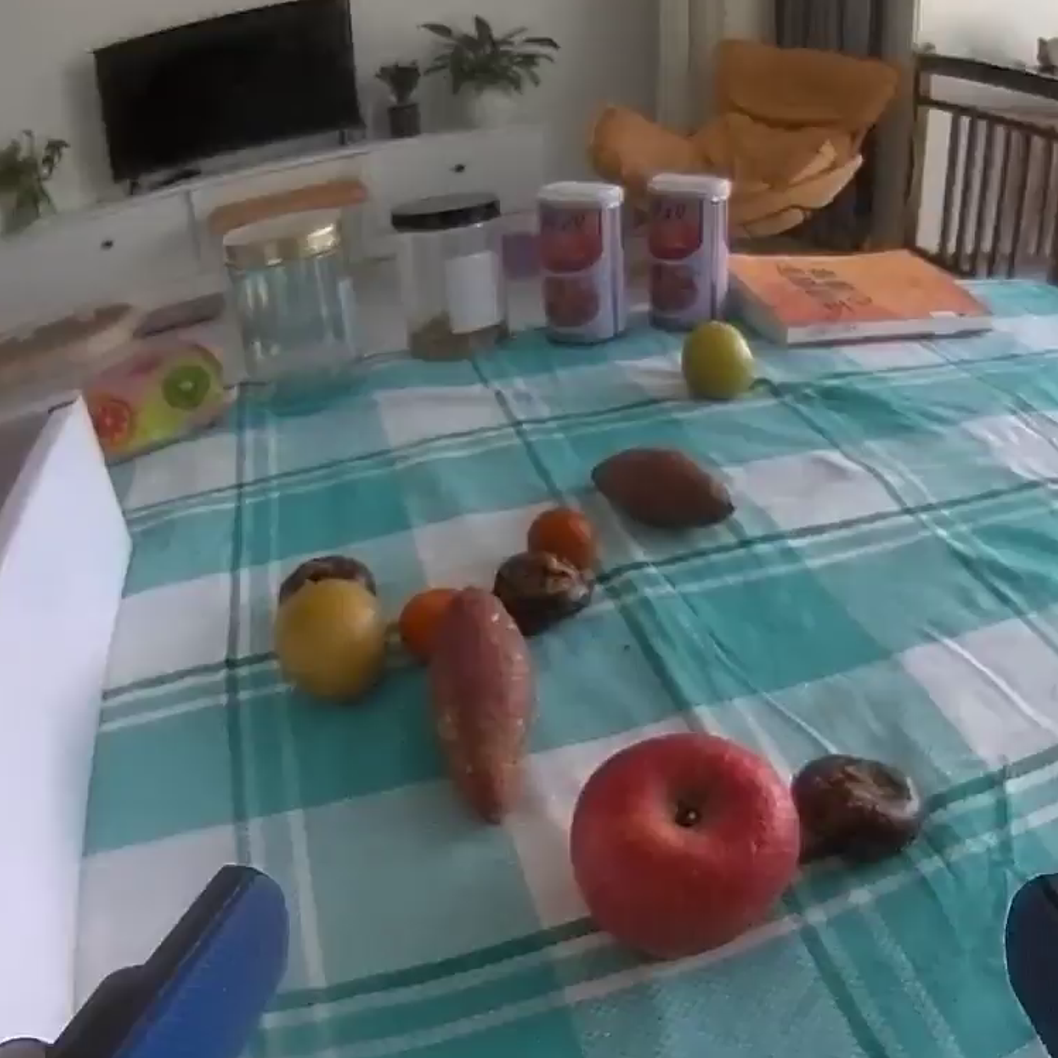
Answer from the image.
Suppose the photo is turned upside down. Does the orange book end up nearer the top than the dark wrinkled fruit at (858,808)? no
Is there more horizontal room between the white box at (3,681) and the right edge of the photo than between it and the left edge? yes
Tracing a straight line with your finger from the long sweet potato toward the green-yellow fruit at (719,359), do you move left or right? right
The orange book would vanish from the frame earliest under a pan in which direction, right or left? left
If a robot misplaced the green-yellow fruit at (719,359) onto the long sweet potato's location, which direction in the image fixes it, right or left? right
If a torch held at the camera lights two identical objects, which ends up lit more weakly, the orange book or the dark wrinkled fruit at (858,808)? the orange book
